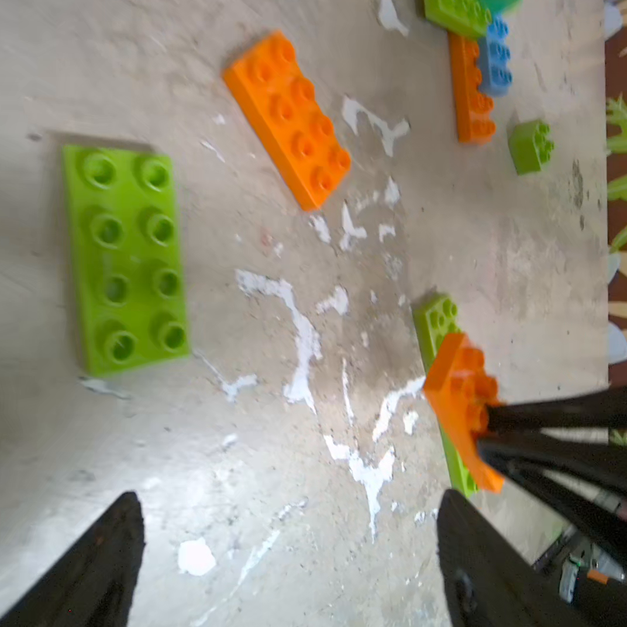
Operator: Is the orange brick @ x=266, y=81 found on the right side of the jaws from the camera's view? Answer yes or no.
Robot: no
Operator: What's the distance from the claw tips to the longer lime green brick @ x=118, y=183 (centimeters)? Tell me briefly.
Robot: 10.0 cm, roughly.
Operator: image from the wrist: is it up or down to get on the orange brick @ x=266, y=81
Answer in a sentence.
Robot: Go up.
Operator: How much farther forward along the approach axis is the orange brick @ x=266, y=81 than the fingertips (centimeters)? Tell me briefly.
Robot: About 10.8 cm.
